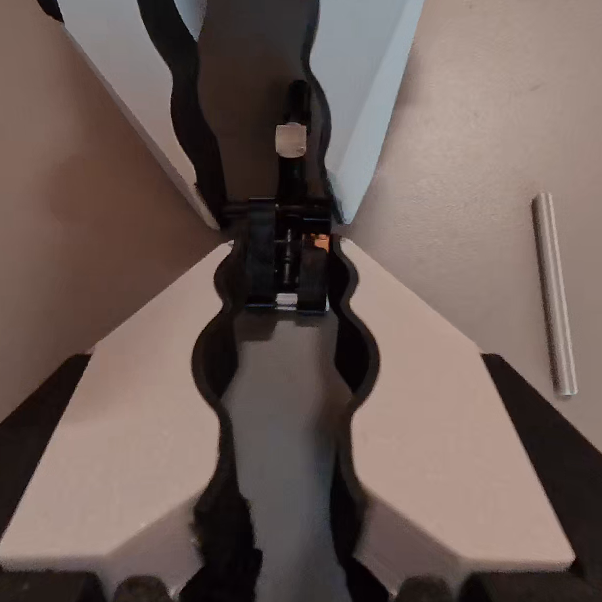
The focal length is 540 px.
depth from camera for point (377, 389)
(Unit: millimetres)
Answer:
Looks like 87mm.
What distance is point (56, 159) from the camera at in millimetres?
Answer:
Roughly 173mm from the viewpoint.
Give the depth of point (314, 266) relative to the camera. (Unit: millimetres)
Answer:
About 150mm from the camera.
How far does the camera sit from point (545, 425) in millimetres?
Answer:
Maybe 82mm.
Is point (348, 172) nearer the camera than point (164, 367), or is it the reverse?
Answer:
Point (164, 367) is closer to the camera.
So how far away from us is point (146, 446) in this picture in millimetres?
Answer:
Estimated at 76mm.
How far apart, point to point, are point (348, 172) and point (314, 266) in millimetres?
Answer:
It comes to 28mm.
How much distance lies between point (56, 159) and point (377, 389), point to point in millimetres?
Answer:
I get 139mm.
